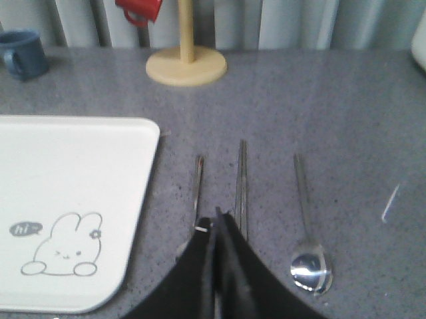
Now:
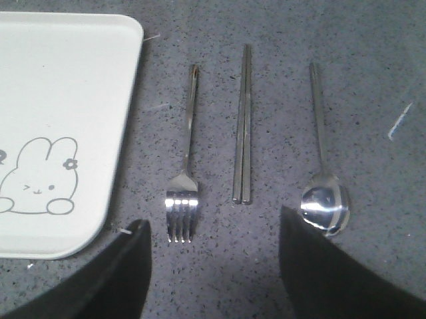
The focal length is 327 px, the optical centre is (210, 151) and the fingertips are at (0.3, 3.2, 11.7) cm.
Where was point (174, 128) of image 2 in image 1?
[182, 205]
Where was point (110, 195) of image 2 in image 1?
[128, 259]
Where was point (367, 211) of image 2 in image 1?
[348, 274]
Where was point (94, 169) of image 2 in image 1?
[115, 238]
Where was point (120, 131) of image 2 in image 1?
[138, 207]
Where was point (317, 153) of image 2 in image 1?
[303, 225]
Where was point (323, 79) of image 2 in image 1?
[305, 166]
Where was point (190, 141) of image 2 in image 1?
[196, 215]
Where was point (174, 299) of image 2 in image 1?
out of view
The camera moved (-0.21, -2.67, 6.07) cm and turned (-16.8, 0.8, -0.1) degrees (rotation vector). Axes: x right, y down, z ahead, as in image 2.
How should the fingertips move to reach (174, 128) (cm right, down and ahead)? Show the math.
Match in image 1: (182, 205)
Lens distortion: small
With the camera's turn undone = (182, 205) rotated by (16.8, -0.8, 0.1) degrees = (178, 108)
Shift in y = 108 - 128 = -20 px
Pixels from centre = 108 - 151 = -43 px
Depth = (focal length × move down - pixels from centre × move ahead) / shift = (327 × (-2.67) - (-43) × 6.07) / (-20) = (-873.09 - (-261.01)) / (-20) = -612.08 / (-20) = 30.6 cm
Right of the camera = (x - centre x) × depth / focal length = (174 - 210) × 30.6 / 327 = -3.4 cm
Down from the camera = (y - centre y) × depth / focal length = (128 - 151) × 30.6 / 327 = -2.2 cm
From the fingertips = (right, down, depth) - fingertips = (-3.4, -2.2, 30.6) - (0.3, 3.2, 11.7) = (-3.7, -5.4, 18.9) cm
Would the fingertips close on that exact spot? no
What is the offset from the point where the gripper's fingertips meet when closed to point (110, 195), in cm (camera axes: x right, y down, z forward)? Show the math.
Match in image 1: (128, 259)
Lens distortion: small
With the camera's turn undone = (128, 259) rotated by (16.8, -0.8, 0.1) degrees = (127, 159)
Shift in y = 159 - 195 = -36 px
Pixels from centre = 159 - 151 = 8 px
Depth = (focal length × move down - pixels from centre × move ahead) / shift = (327 × (-2.67) - 8 × 6.07) / (-36) = (-873.09 - 48.56) / (-36) = -921.65 / (-36) = 25.6 cm
Right of the camera = (x - centre x) × depth / focal length = (110 - 210) × 25.6 / 327 = -7.8 cm
Down from the camera = (y - centre y) × depth / focal length = (195 - 151) × 25.6 / 327 = 3.4 cm
From the fingertips = (right, down, depth) - fingertips = (-7.8, 3.4, 25.6) - (0.3, 3.2, 11.7) = (-8.1, 0.2, 13.9) cm
Would the fingertips close on that exact spot? no
